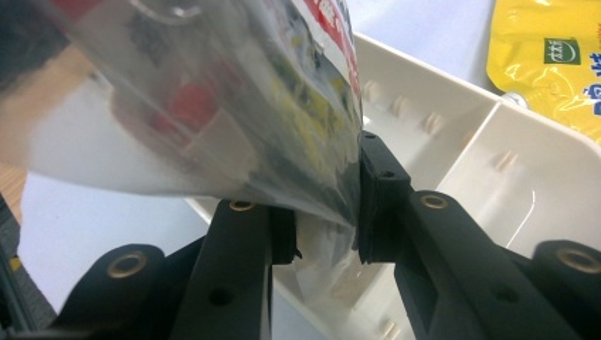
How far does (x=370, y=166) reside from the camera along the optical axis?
89 millimetres

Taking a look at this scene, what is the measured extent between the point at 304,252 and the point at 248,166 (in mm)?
37

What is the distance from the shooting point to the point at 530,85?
0.662ft

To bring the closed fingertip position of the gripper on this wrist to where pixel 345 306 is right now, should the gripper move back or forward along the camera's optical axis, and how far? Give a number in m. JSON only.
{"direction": "forward", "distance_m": 0.078}

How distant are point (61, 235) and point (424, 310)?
282 mm

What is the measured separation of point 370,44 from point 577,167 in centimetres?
13.3

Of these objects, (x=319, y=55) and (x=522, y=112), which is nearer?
(x=319, y=55)

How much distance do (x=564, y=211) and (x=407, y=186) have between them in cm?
17.0

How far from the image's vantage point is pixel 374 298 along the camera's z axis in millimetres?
184

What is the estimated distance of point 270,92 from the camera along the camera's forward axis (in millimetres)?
72

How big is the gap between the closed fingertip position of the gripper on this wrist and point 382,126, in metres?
0.13

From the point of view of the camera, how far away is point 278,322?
0.624ft

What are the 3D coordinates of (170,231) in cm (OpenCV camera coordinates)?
(-9.7, 4.6, 23.0)

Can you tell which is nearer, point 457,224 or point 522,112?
point 457,224

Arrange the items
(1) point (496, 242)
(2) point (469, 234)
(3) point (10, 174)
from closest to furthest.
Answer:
(2) point (469, 234)
(1) point (496, 242)
(3) point (10, 174)

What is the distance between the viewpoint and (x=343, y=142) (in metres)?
0.09

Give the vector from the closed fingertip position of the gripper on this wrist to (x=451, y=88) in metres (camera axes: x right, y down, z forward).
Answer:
(0.084, -0.043, 0.072)

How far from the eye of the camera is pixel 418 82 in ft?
0.64

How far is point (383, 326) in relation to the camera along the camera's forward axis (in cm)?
17.6

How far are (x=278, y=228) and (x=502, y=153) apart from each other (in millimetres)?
171

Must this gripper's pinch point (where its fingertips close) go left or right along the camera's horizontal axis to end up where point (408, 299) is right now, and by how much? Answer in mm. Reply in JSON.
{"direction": "right", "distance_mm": 24}

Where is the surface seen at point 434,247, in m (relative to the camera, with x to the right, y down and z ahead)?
(0.028, 0.016, 0.064)

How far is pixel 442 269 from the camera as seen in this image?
6.0 centimetres

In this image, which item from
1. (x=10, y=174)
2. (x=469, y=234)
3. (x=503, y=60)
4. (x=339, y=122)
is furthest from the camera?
(x=10, y=174)

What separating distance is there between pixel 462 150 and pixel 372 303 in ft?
0.37

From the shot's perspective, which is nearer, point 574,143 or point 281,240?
point 281,240

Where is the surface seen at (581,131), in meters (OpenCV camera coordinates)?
(0.171, -0.024, 0.185)
